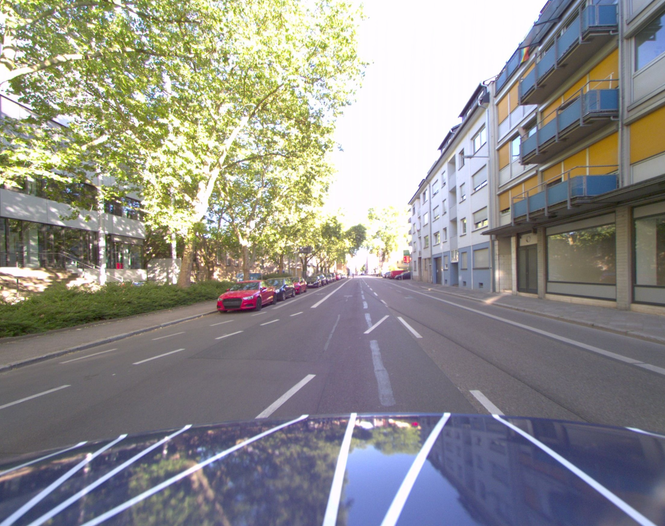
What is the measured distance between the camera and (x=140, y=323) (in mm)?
10802

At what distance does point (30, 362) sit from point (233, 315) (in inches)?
269

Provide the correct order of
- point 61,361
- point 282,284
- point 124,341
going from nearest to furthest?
point 61,361 → point 124,341 → point 282,284

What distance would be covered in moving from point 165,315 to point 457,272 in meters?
22.9

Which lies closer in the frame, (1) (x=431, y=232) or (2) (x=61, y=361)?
(2) (x=61, y=361)

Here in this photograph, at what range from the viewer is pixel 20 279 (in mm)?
14783

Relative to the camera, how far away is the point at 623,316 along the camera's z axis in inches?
313

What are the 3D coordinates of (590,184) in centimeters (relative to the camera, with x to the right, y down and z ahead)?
(851, -255, 846)

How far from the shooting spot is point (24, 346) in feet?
24.8

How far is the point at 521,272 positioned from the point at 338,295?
1168 centimetres

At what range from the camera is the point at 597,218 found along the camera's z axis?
9348mm

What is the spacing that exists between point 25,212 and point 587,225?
102 feet

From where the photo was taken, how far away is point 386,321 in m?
9.10

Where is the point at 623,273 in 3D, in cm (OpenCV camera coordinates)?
(955, 36, 824)

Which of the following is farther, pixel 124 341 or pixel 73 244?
pixel 73 244

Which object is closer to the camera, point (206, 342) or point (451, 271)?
point (206, 342)

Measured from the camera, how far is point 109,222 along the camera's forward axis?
25.8 m

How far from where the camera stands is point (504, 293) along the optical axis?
15678 mm

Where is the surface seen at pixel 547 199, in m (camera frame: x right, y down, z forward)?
(8.16, -2.39, 9.88)

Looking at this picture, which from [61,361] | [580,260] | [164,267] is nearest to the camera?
[61,361]

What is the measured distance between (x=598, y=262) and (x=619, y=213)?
471 centimetres

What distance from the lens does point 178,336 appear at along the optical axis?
8762 millimetres

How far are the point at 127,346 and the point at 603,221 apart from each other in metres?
15.6
